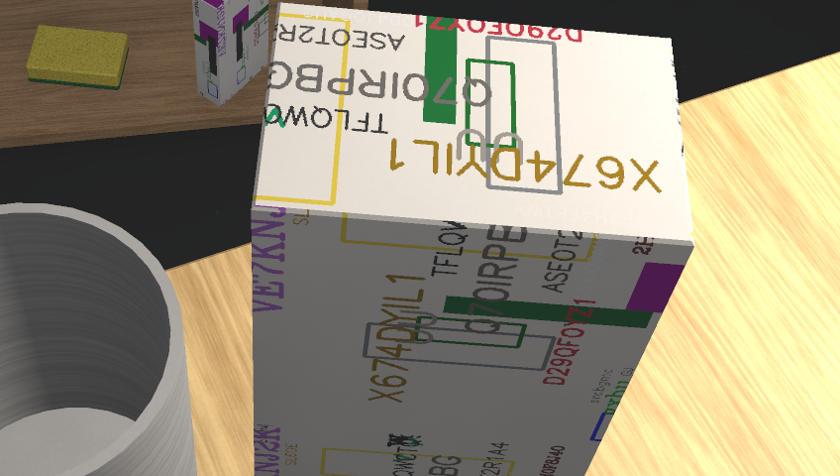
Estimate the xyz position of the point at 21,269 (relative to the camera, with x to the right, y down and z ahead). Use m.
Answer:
(-0.107, 0.008, 0.346)

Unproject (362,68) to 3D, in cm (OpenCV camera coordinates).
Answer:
(-1.3, -3.9, 29.8)

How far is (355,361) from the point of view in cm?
32.5

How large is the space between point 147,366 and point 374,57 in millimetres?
127

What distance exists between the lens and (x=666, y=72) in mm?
307

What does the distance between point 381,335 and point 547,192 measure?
2.31 inches

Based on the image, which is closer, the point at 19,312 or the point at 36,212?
the point at 36,212

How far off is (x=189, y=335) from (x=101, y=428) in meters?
0.045

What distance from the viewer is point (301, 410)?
1.137 ft

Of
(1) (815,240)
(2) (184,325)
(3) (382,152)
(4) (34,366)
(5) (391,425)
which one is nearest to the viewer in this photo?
(3) (382,152)

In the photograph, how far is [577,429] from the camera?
1.153 ft

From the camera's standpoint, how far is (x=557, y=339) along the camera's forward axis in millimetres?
313

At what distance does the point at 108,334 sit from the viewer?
0.371 metres

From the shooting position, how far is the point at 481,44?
307mm

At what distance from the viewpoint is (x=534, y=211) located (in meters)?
0.280

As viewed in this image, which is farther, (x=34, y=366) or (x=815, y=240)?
(x=815, y=240)

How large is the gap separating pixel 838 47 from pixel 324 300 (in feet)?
5.529
